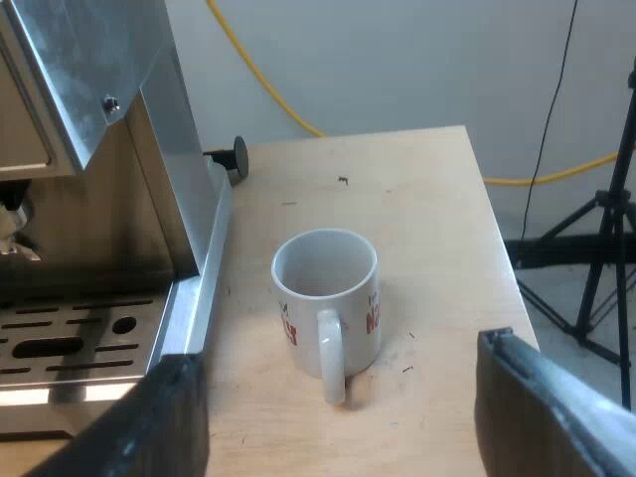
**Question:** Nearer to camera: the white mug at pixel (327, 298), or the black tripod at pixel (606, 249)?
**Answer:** the white mug

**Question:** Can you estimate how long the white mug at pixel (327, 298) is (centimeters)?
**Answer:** 13.8 cm

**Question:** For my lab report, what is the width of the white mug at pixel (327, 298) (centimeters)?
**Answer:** 7.5 cm

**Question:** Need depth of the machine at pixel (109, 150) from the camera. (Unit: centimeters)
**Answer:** 45.2 cm

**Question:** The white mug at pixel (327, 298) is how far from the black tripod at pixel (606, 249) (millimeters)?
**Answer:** 1024 mm

